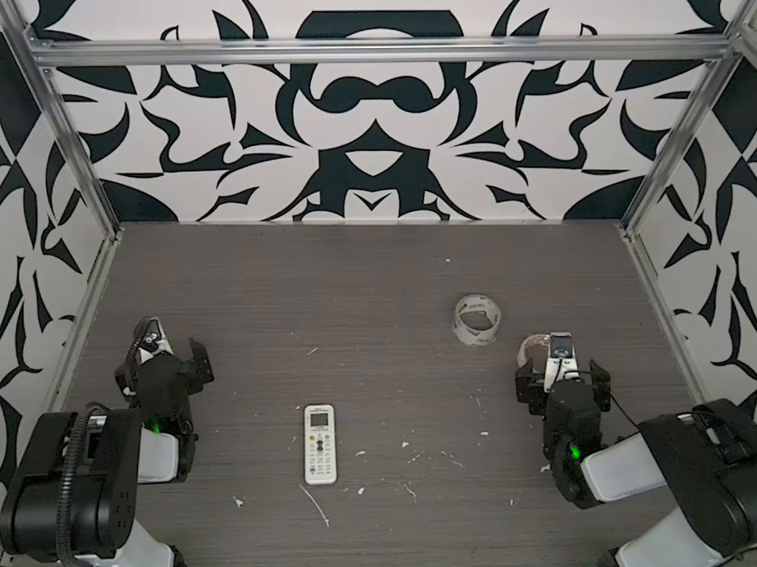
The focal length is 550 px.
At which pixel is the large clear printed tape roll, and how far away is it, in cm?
(468, 336), 100.8 cm
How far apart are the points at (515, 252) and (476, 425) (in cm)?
45.7
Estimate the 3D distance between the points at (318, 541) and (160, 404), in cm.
31.8
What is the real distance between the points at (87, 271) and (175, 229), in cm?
20.8
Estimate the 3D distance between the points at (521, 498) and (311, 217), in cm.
72.8
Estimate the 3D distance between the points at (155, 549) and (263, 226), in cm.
75.0
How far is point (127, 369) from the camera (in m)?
0.848
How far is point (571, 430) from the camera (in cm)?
72.9
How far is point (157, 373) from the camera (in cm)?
73.3
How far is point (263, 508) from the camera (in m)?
0.851
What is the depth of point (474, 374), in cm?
101.3
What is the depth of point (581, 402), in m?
0.725
